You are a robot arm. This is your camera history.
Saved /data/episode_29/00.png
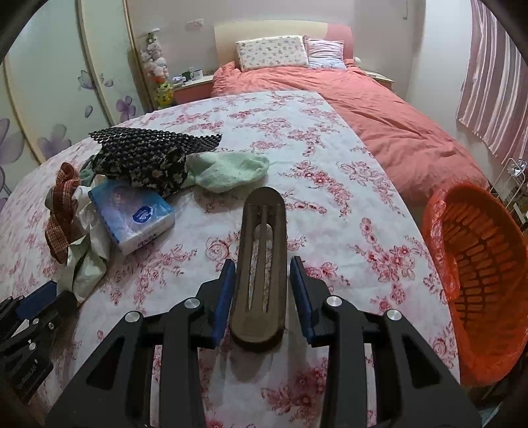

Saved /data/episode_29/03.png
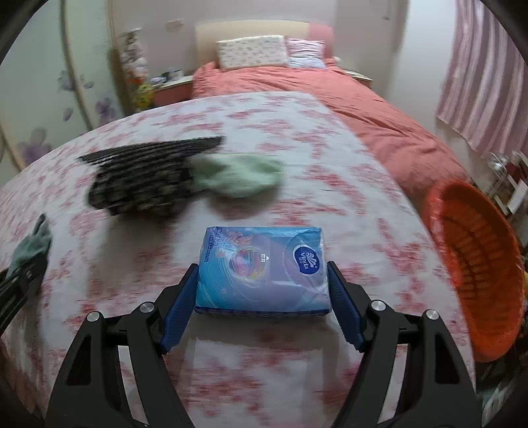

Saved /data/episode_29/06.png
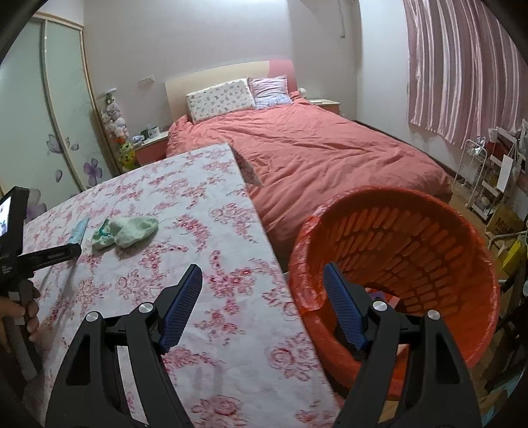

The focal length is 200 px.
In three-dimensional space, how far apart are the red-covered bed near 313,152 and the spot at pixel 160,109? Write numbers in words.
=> seventy-three inches
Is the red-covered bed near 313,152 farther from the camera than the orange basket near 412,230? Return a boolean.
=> true
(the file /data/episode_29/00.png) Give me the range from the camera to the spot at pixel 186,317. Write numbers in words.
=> three inches
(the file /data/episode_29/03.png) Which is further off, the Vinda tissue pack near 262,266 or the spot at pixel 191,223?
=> the spot at pixel 191,223
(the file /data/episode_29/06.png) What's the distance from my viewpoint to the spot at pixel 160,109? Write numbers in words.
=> seventy-two inches
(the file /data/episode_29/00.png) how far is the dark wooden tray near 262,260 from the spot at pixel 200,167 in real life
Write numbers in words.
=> four inches
